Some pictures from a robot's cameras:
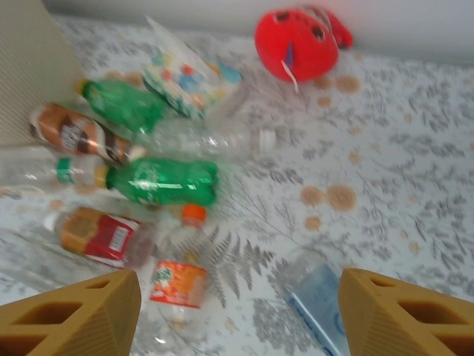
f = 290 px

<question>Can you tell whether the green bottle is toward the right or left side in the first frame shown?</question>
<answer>left</answer>
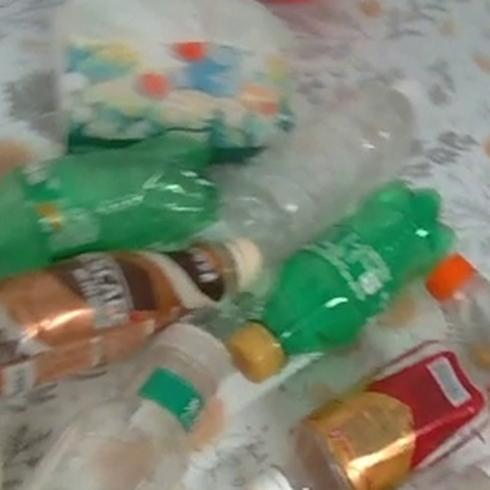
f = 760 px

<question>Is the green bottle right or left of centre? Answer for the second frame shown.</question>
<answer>right</answer>
